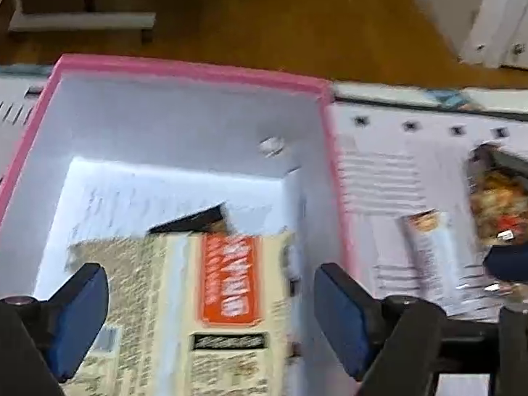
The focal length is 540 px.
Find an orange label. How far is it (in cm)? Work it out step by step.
Position in the image: (228, 300)
Opposite edges: (201, 280), (258, 280)
Size in pixels = 258 - 201 = 57 px
Actual size ~ 3.4 cm
Depth = focal length * actual size / size in pixels = 540 * 3.4 / 57 = 32.2 cm
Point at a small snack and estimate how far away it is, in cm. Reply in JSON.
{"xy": [429, 231], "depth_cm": 40.8}
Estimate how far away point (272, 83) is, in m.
0.40
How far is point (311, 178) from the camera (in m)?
0.40
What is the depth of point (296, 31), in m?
1.48
